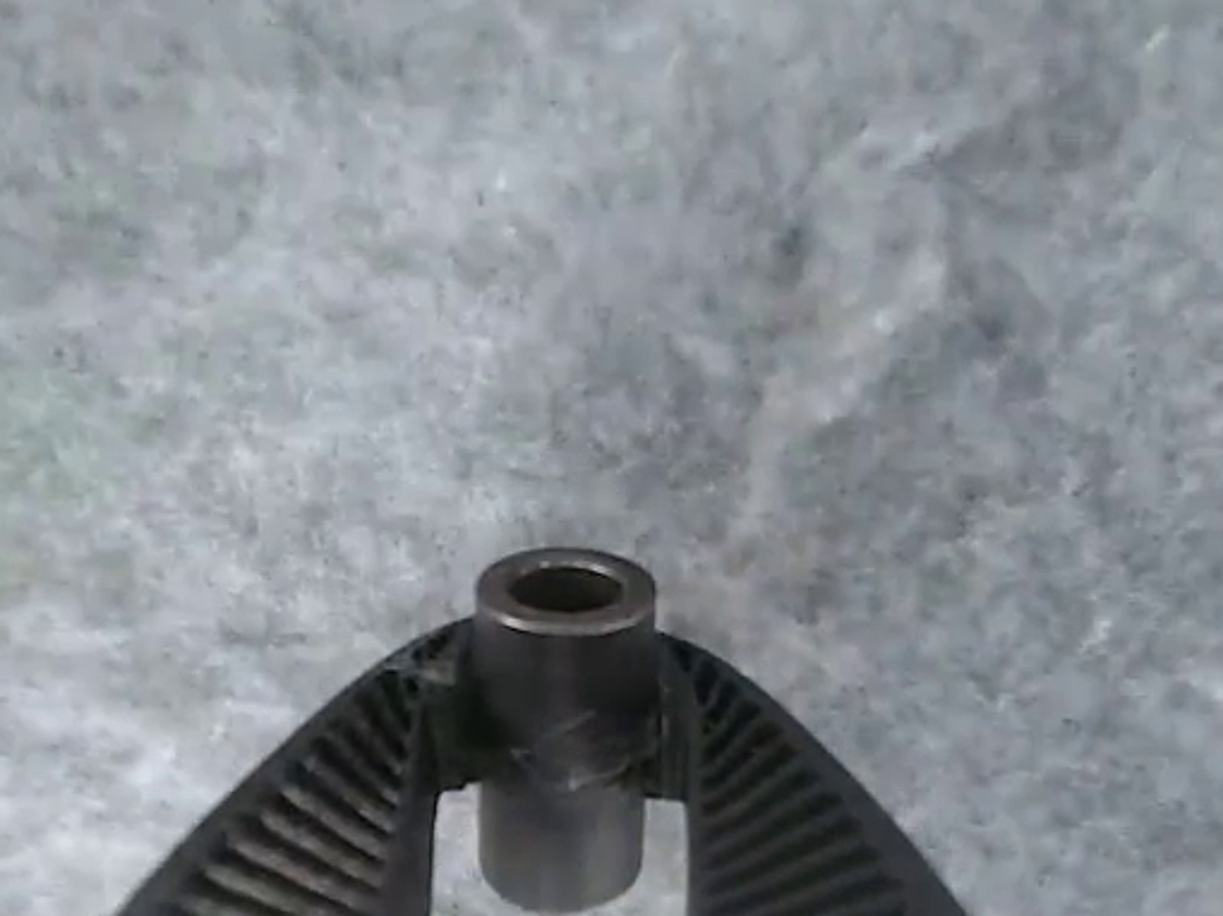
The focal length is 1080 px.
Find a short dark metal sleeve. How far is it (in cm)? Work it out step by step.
Location: (564, 639)
Edge pixels: (563, 550), (563, 912)
Size in the image = 912 - 550 = 362 px
True size ≈ 3.9 cm
Depth = focal length × true size / size in the image = 1080 × 3.9 / 362 = 11.6 cm
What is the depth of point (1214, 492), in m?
0.134
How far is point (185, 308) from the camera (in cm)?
13.4
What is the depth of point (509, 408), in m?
0.135
